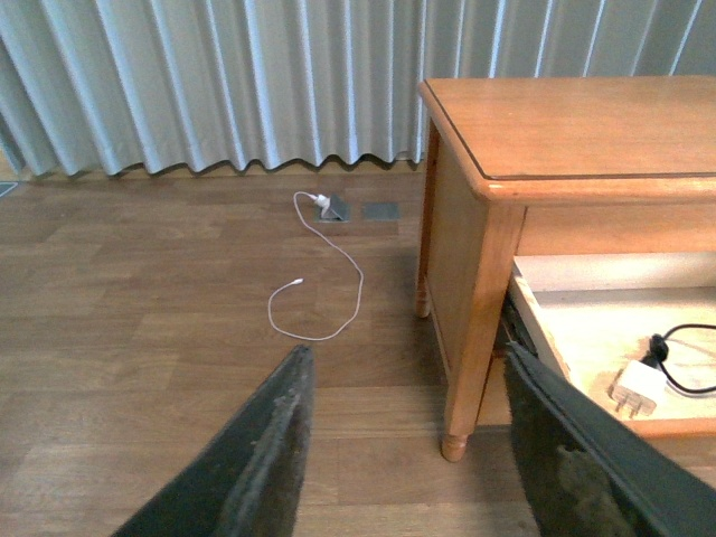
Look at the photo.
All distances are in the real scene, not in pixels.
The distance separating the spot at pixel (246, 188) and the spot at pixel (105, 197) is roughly 0.51 metres.
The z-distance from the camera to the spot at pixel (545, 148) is 0.47 metres.
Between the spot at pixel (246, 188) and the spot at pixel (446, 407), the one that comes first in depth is the spot at pixel (446, 407).
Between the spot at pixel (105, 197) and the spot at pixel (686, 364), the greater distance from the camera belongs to the spot at pixel (105, 197).
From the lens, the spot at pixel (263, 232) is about 1.38 metres away.
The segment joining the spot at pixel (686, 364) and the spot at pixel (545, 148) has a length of 0.29 metres.
